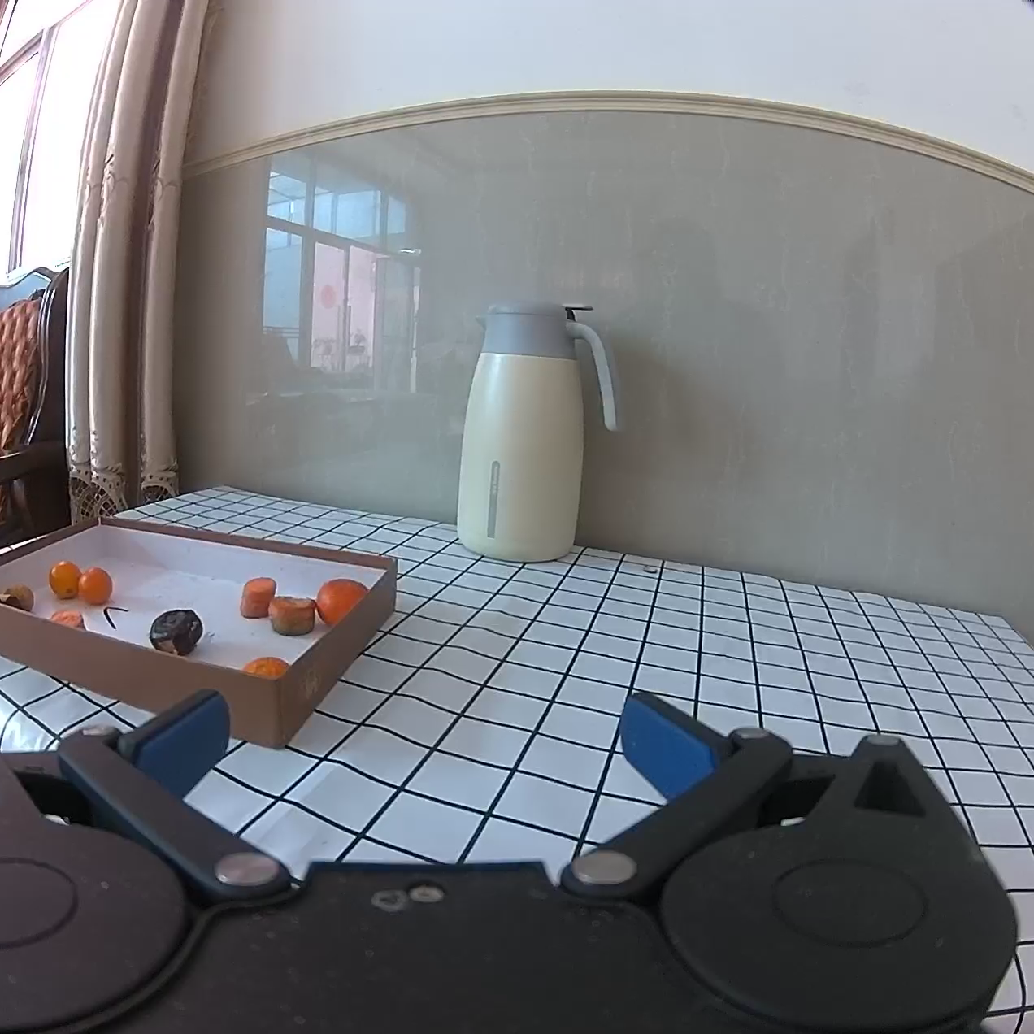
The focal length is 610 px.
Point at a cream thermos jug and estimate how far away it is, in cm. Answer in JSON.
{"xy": [521, 449], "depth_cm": 60.5}
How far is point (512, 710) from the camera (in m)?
0.371
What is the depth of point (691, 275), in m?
0.590
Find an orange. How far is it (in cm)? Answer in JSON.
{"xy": [65, 577], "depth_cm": 46.7}
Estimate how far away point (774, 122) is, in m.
0.486
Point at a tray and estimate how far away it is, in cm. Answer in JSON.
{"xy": [164, 566], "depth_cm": 55.6}
